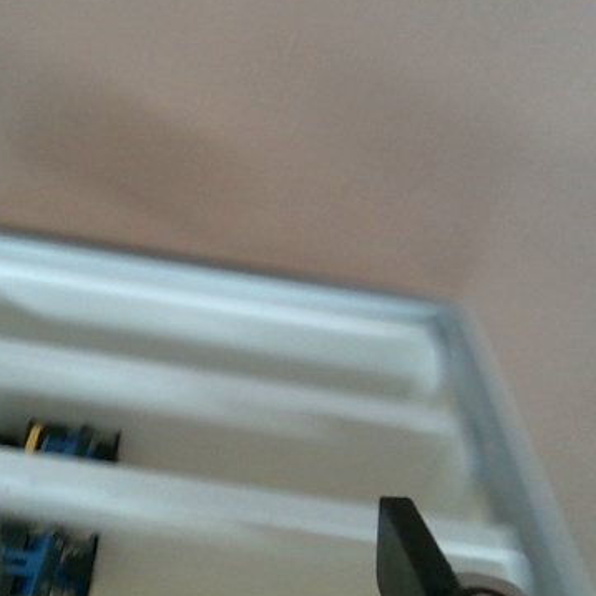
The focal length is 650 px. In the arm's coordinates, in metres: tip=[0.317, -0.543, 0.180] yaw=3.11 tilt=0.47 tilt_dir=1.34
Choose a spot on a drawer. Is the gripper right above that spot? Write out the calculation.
Drawer: at (190, 483)
Spot straight below the gripper: (243, 219)
Gap right in the image ~ -0.007 m
Gap up in the image ~ -0.026 m
Image right, in the arm's axes = (cos(yaw), sin(yaw)) = (cos(3.11), sin(3.11)) = (-1.000, 0.032)
Image up, in the arm's axes = (-sin(yaw), cos(yaw)) = (-0.032, -1.000)
Move = gap right * image right + gap up * image up = -0.007 * (-1.000, 0.032) + (-0.026) * (-0.032, -1.000) = (0.008, 0.026) m
New position = tip + move = (0.317, -0.543) + (0.008, 0.026) = (0.325, -0.517) m
Length of the move = sqrt(0.008**2 + 0.026**2) = 0.027 m
Lined up (within 0.02 m)? 0.027 >= 0.02, so no
